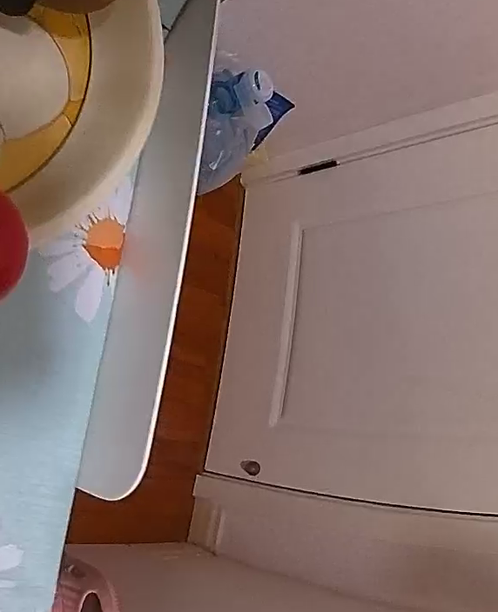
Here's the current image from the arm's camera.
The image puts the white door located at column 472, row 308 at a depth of ninety-seven centimetres.
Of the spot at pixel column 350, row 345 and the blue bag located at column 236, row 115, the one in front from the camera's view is the blue bag located at column 236, row 115.
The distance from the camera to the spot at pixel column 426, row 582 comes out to eighty-six centimetres.
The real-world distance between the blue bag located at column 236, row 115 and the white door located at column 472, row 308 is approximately fifty-seven centimetres.
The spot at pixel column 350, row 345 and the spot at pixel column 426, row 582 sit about fifty-two centimetres from each other.
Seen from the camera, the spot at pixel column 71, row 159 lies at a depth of eighteen centimetres.
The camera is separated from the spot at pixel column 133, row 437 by nineteen centimetres.
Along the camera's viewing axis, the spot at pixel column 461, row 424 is ninety-two centimetres out.
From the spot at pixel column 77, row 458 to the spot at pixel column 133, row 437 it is three centimetres.
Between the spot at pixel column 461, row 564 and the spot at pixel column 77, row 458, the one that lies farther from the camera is the spot at pixel column 461, row 564.
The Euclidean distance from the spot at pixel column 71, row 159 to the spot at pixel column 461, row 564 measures ninety-six centimetres.
